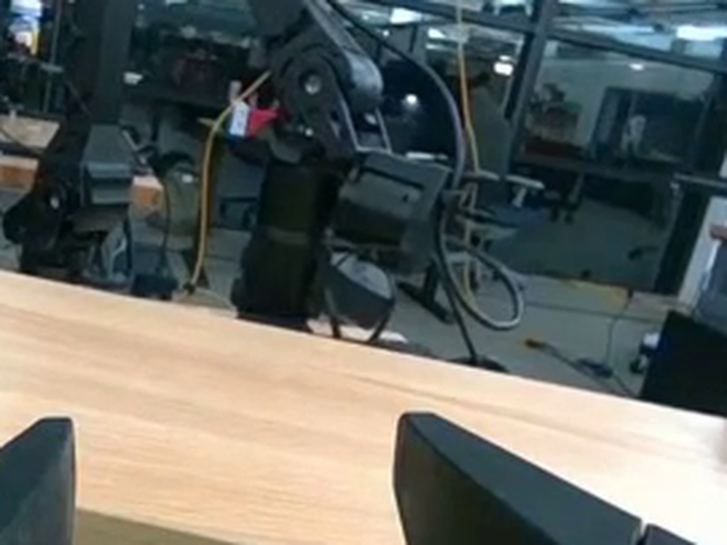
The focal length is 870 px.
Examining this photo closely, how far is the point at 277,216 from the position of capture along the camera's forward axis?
0.643 metres

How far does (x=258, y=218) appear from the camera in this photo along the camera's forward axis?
646mm

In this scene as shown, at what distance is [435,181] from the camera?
2.046 ft

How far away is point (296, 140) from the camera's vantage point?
62.5 cm

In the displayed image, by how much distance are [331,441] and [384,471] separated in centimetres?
2.2

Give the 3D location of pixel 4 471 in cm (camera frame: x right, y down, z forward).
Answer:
(-3.5, 2.0, 8.1)

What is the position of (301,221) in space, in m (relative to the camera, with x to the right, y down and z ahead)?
(-0.047, -0.037, 0.645)

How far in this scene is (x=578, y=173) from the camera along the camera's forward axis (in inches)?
185.26

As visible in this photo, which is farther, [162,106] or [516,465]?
[162,106]

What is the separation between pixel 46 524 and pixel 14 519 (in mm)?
11

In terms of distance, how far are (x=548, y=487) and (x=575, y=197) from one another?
15.603ft

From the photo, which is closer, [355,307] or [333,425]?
[333,425]

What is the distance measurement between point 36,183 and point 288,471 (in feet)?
1.708

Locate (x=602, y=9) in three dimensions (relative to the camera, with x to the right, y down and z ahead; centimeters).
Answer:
(110.6, -125.8, 462.4)

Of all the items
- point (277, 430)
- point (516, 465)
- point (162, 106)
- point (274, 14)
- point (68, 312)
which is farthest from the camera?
point (162, 106)

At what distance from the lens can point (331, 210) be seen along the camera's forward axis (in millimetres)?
638

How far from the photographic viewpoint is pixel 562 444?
345mm

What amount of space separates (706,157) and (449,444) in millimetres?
4956

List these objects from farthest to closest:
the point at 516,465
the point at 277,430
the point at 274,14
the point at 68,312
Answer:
the point at 274,14 > the point at 68,312 > the point at 277,430 > the point at 516,465

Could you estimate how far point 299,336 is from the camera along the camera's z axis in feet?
1.303

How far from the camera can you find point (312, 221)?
2.117 feet

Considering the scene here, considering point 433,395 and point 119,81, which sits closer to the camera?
point 433,395
